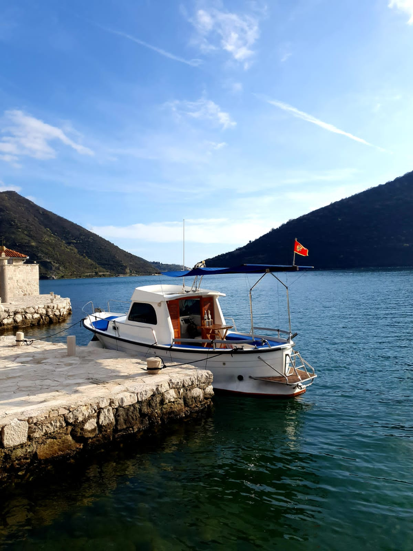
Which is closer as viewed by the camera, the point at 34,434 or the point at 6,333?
the point at 34,434

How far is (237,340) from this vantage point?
1089 cm

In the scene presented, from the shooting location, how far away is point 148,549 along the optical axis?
4.33 meters

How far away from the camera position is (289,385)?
9297 mm

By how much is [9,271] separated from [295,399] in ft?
89.2

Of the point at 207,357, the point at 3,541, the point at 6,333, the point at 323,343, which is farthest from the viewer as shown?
the point at 6,333

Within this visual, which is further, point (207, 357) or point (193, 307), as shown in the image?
point (193, 307)

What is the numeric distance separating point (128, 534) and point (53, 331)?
19.6 meters

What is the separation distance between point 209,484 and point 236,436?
1.88 meters

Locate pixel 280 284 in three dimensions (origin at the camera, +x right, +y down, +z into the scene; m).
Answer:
(15.42, 1.98, 71.44)

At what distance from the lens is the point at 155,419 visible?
756 centimetres

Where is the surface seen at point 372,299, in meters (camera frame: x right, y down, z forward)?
(16.54, 2.35, 34.06)

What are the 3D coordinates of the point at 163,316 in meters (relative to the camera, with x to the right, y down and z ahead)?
(-1.31, 1.27, 10.52)

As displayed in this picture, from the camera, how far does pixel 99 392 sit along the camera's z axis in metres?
6.97

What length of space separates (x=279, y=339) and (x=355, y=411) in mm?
2738

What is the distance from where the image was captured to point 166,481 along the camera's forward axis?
5.80 metres

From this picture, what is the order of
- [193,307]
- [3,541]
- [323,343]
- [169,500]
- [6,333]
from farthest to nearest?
[6,333] → [323,343] → [193,307] → [169,500] → [3,541]

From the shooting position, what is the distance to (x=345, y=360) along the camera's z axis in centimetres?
1359

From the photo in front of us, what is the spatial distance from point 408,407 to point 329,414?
215 cm

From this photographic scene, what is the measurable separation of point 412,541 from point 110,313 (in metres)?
14.2

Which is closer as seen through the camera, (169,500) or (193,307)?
(169,500)

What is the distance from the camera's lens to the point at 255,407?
30.0 feet

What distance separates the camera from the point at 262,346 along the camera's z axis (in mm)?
10000
